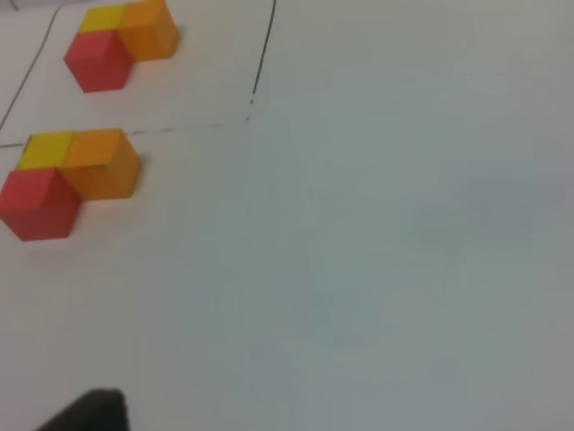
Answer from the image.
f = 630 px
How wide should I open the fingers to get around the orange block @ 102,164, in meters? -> 0.063 m
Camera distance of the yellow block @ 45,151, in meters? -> 0.502 m
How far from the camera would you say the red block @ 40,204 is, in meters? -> 0.470 m
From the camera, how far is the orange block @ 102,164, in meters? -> 0.481 m
